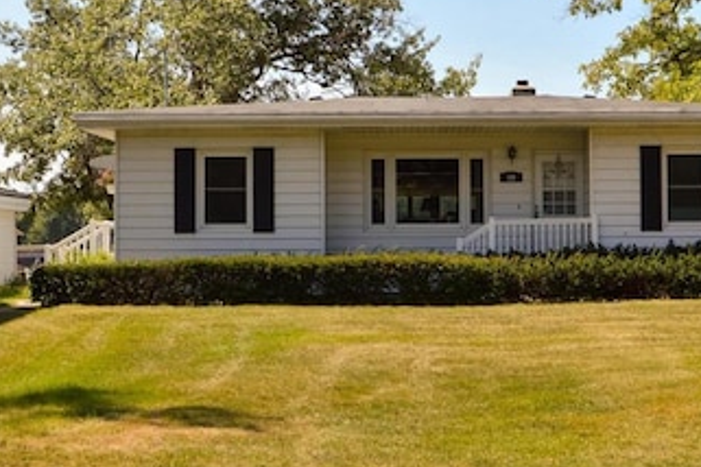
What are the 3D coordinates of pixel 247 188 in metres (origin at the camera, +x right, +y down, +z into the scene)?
(-1.91, -0.84, 19.48)

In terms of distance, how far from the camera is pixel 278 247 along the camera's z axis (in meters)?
19.4

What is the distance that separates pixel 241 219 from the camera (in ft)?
64.0

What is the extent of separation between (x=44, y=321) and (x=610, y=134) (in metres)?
10.6

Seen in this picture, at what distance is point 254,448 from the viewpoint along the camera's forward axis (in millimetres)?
8878

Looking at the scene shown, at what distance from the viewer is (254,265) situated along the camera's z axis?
17290 mm

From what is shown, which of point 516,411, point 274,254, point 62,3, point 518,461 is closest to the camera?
point 518,461

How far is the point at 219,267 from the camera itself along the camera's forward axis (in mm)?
17260

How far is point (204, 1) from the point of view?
3648cm

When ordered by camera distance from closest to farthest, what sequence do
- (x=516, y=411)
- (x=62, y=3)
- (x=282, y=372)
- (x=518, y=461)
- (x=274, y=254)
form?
(x=518, y=461) → (x=516, y=411) → (x=282, y=372) → (x=274, y=254) → (x=62, y=3)

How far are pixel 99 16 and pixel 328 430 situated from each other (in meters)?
29.8

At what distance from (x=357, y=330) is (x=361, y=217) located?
6.29 metres

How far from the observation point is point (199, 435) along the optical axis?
9.34m

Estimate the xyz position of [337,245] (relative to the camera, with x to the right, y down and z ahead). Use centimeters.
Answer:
(-25, 23, 2032)

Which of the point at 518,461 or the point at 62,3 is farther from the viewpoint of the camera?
the point at 62,3

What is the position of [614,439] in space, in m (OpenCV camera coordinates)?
(2.25, 1.75, 8.91)

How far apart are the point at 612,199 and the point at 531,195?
65.1 inches

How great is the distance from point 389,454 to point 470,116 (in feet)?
34.3

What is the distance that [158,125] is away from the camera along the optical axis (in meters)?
18.8

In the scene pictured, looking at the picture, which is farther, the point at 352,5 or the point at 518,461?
the point at 352,5

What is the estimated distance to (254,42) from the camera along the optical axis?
37181 mm

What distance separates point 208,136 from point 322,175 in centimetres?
222

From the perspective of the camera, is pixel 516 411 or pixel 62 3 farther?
pixel 62 3
